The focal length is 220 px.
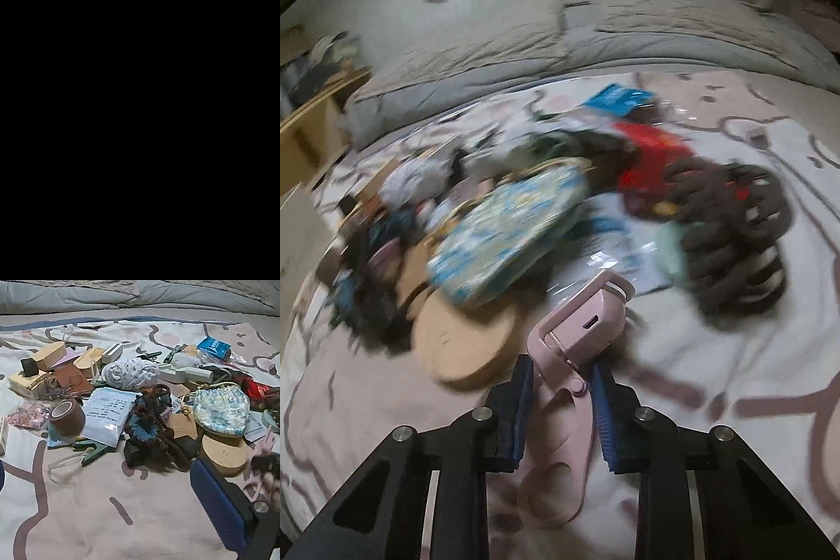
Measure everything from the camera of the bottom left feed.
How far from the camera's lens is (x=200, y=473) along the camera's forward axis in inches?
4.19

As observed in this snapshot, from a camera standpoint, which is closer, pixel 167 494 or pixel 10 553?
pixel 10 553

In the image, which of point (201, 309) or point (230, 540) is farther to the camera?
point (201, 309)

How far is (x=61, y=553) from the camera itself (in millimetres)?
164

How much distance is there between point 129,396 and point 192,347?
257mm

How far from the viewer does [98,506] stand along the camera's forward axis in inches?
8.15

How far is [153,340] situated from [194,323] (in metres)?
0.178

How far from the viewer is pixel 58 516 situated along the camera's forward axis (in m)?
0.190

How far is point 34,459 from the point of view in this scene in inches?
9.20

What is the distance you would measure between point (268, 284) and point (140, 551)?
1360 millimetres

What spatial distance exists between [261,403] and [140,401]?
227mm

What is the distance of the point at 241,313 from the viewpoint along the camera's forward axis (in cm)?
89.8

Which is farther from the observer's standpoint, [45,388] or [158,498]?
[45,388]

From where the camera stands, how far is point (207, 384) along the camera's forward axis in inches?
13.51

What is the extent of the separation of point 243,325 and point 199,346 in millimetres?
304

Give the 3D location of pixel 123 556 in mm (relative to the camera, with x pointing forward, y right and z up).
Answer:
(171, -8, -121)

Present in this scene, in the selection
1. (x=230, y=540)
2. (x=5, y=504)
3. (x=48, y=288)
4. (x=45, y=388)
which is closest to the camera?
(x=230, y=540)

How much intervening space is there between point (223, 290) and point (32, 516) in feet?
3.546

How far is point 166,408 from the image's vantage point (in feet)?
0.907

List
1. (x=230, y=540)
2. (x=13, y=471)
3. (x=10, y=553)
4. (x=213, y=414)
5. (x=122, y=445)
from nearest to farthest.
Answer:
(x=230, y=540)
(x=10, y=553)
(x=13, y=471)
(x=122, y=445)
(x=213, y=414)

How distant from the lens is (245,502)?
7.9 cm

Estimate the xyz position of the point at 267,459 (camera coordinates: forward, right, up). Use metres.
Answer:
(0.223, 0.146, -0.047)

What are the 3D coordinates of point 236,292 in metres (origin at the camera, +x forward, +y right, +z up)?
(0.872, 0.491, 0.573)
